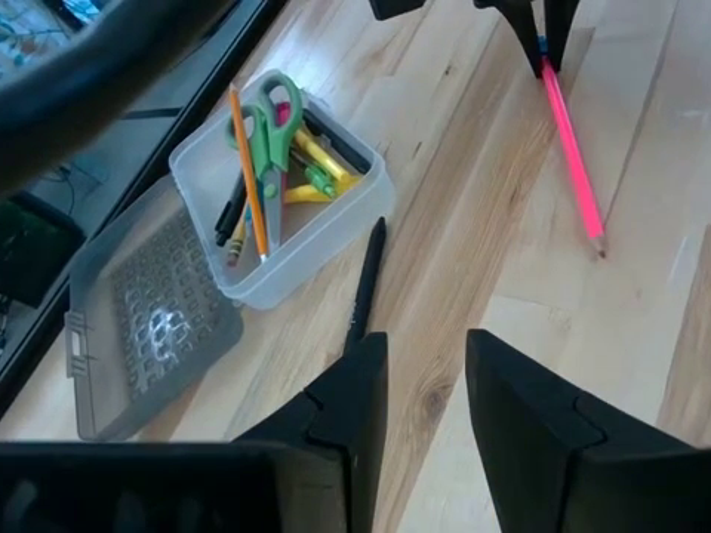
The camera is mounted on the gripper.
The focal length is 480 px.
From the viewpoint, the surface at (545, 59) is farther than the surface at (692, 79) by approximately forty-eight millimetres.
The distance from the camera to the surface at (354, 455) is sixty-three millimetres.
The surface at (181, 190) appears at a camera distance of four hundred two millimetres.
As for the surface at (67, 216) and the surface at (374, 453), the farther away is the surface at (67, 216).
